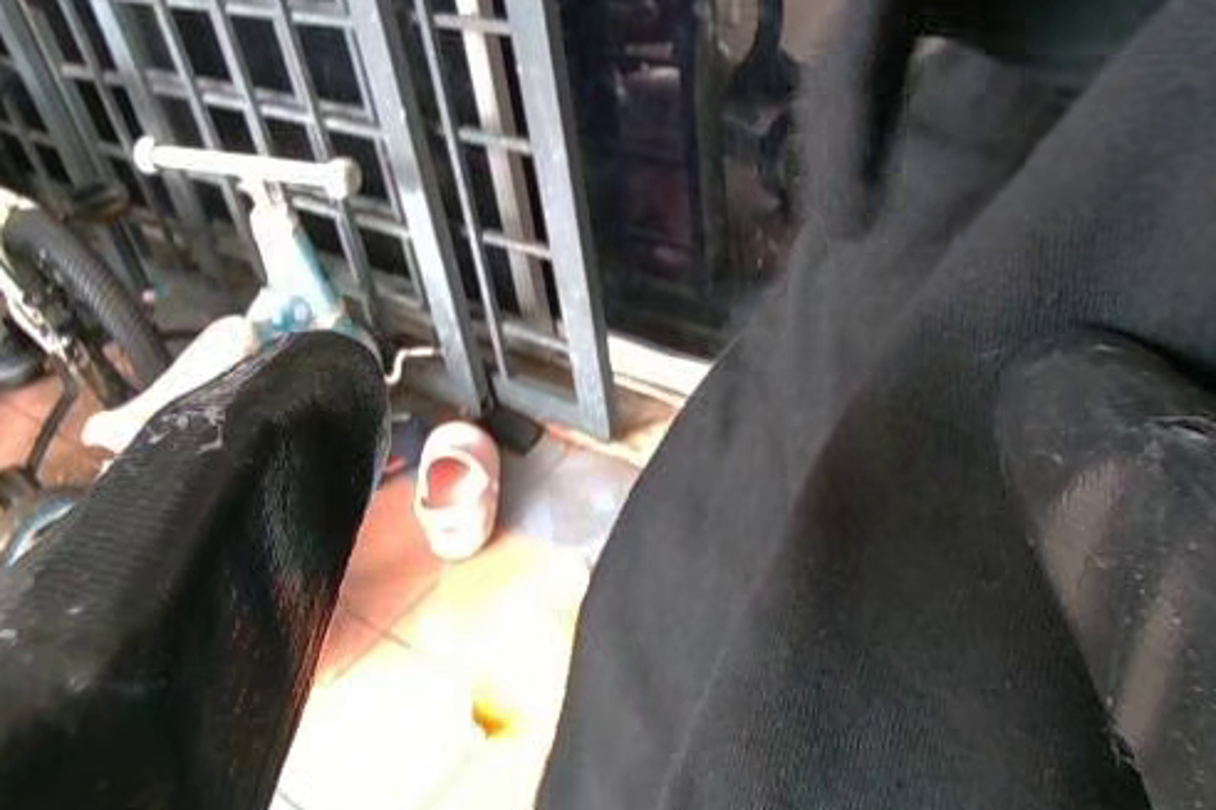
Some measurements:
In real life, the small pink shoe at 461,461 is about 6.1 inches long.
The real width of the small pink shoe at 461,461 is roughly 3.6 inches.
